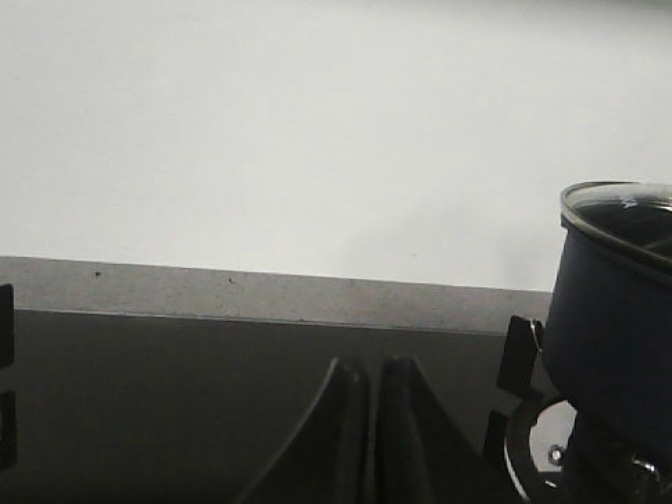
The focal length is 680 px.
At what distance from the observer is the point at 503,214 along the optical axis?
23.12 inches

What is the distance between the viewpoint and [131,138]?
534mm

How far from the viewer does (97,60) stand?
509 mm

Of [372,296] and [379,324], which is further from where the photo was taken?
[372,296]

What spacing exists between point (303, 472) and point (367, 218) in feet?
1.652

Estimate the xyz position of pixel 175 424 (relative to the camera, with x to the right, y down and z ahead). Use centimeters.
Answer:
(-8.8, 9.4, 39.1)

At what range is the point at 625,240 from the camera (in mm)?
282

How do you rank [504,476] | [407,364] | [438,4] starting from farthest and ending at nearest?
[438,4] → [504,476] → [407,364]

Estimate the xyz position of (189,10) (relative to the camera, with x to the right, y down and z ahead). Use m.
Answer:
(-0.107, -0.177, 0.501)

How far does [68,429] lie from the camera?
0.377 metres

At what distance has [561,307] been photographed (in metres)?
0.336

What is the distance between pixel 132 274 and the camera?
560 millimetres

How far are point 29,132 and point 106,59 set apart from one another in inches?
3.20

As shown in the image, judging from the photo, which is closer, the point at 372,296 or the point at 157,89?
the point at 157,89

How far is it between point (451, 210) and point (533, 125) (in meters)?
0.098

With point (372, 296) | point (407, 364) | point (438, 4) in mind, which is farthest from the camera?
point (372, 296)

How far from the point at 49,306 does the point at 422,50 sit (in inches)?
13.07

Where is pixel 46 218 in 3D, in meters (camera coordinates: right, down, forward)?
(-0.226, -0.027, 0.554)

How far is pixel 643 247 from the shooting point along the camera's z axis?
274 mm

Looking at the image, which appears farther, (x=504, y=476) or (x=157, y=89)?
(x=157, y=89)

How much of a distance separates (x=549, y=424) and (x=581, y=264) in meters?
0.129

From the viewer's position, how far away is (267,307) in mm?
531

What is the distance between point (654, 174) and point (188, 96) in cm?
39.8
